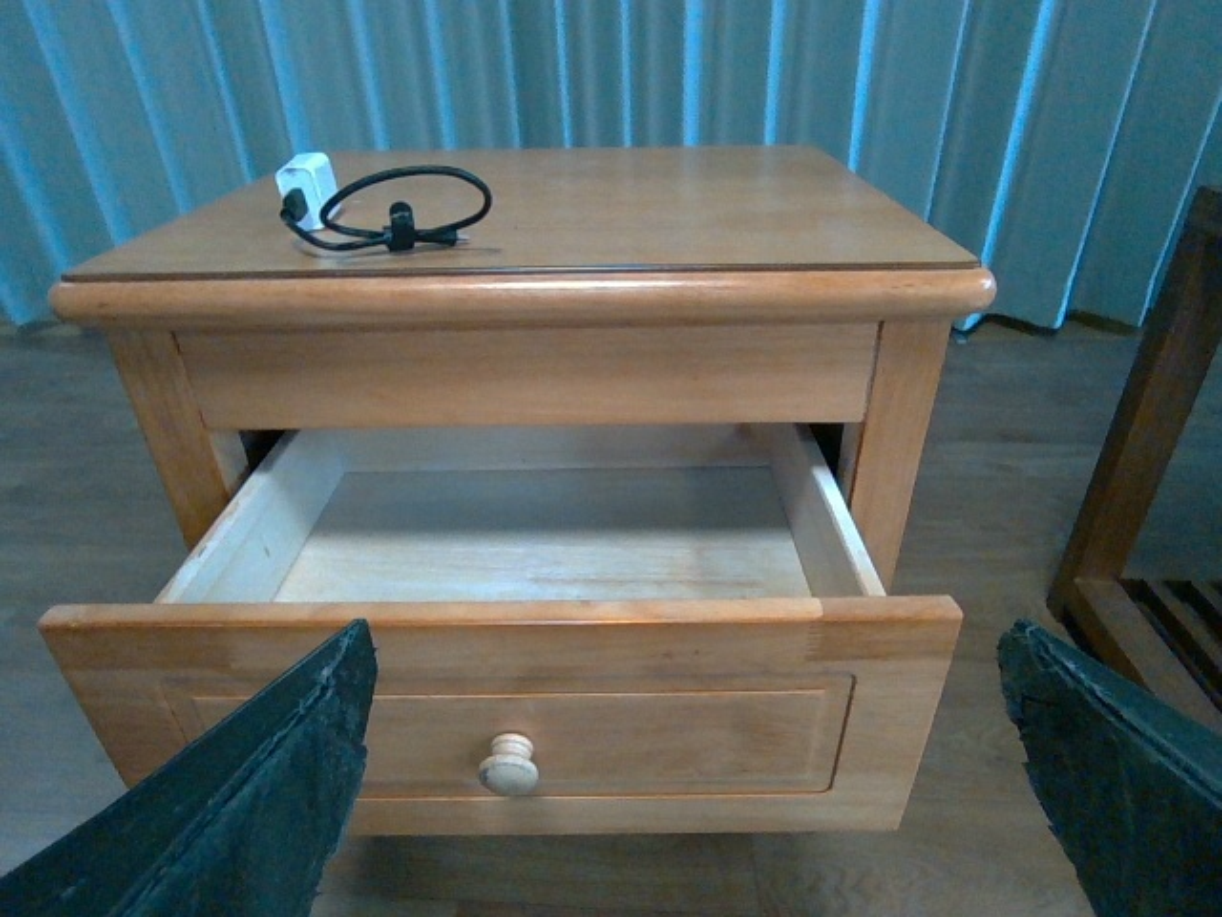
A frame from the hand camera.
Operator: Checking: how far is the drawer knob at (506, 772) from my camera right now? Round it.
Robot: I'd estimate 0.32 meters.
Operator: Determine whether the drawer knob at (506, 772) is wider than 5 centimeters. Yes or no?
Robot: No.
